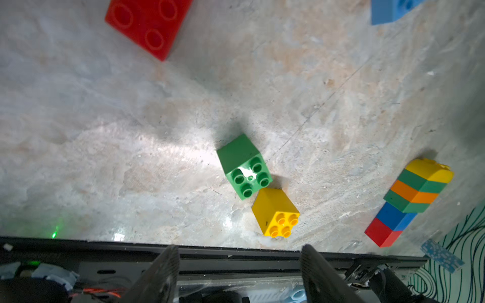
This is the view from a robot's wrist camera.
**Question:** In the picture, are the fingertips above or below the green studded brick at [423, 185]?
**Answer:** below

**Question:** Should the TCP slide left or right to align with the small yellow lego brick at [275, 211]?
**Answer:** right

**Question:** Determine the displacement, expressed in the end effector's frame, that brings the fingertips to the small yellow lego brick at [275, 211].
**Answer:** right: 35mm, down: 33mm, forward: 62mm

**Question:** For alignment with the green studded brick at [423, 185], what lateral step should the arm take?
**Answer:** right: 272mm

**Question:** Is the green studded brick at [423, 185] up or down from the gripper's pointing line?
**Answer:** down

